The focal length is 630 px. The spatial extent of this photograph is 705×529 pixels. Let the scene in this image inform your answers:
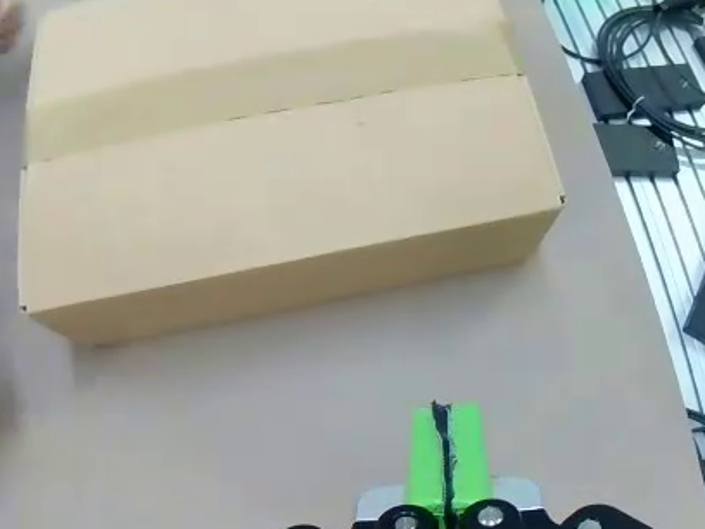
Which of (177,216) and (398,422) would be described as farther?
(398,422)

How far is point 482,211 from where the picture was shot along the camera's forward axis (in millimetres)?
370

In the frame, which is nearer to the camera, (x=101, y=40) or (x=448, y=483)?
(x=448, y=483)

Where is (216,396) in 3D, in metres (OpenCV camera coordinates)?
(-0.099, 0.095, 0.442)

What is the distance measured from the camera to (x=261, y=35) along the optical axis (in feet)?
1.374

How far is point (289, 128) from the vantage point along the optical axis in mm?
394

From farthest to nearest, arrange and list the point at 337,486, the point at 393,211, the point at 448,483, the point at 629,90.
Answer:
the point at 629,90, the point at 337,486, the point at 393,211, the point at 448,483

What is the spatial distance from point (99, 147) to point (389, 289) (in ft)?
0.757

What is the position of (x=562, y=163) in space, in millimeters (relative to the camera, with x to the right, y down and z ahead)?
(172, -84, 492)

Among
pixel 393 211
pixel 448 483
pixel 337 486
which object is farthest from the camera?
pixel 337 486

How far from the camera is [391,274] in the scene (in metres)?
0.424

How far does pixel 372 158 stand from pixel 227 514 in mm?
264

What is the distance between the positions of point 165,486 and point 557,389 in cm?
29.4

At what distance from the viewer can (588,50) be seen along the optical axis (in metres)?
0.709

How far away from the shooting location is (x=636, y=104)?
651mm

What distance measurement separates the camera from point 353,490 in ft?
1.367

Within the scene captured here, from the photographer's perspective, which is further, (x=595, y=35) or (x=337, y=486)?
(x=595, y=35)

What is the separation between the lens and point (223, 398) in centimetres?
44.1

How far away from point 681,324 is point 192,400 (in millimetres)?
489

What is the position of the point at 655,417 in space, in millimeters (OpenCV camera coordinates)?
(226, 115, 422)

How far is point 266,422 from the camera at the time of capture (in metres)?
0.435

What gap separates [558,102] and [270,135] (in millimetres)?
267

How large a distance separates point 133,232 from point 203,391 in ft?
0.440
